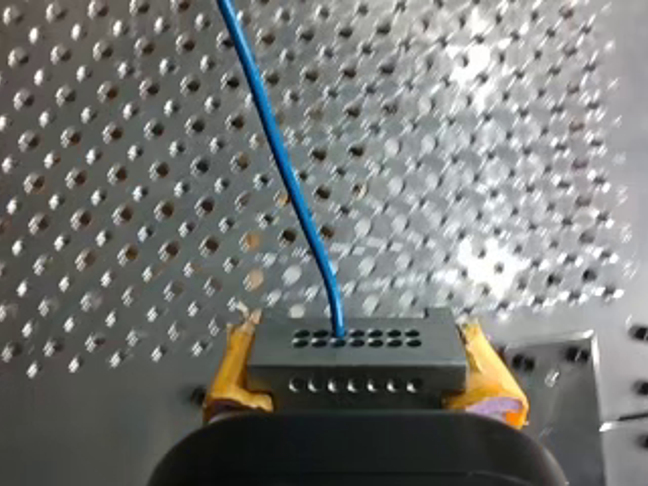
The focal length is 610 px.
- Estimate depth: the spot at (626,452).
- ~13 inches
- Work out how far the spot at (452,53) is from the camera's viewpoint.
- ~13 inches
- I'd like the distance from the camera to the spot at (88,84).
- ~12 inches
- Between the spot at (136,59) and the spot at (160,408), what's the distance?
- ~7 inches
- Work out how far the spot at (136,59) is from the camera's viewpoint.
- ~12 inches
- What's the camera's distance to the spot at (646,428)?
- ~13 inches
- how far apart the spot at (626,452) and the spot at (205,387)
- ~9 inches
